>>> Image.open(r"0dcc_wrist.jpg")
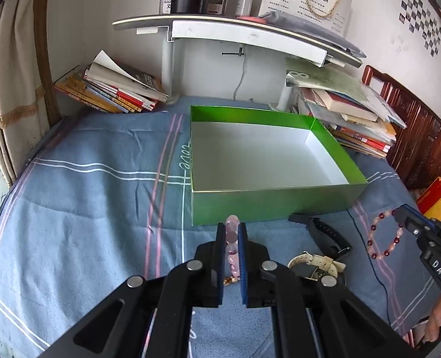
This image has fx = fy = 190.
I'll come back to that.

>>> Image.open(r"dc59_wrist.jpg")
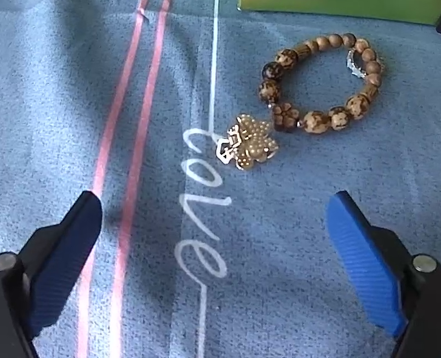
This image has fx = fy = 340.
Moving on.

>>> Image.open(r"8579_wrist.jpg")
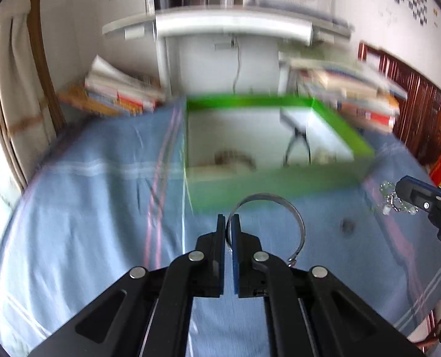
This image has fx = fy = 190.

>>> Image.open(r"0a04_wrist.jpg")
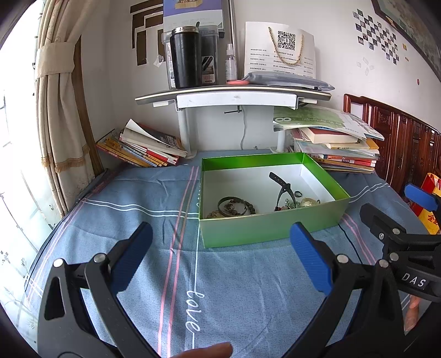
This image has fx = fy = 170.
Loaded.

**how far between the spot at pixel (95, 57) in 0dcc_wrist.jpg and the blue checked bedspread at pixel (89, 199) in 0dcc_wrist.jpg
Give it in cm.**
47.8 centimeters

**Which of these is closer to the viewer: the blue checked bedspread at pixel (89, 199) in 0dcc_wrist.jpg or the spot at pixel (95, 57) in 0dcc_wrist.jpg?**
the blue checked bedspread at pixel (89, 199) in 0dcc_wrist.jpg

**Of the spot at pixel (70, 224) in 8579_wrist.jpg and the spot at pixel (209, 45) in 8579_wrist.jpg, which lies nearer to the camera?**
the spot at pixel (70, 224) in 8579_wrist.jpg

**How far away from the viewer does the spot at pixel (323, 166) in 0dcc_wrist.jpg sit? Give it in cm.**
36.3 centimeters

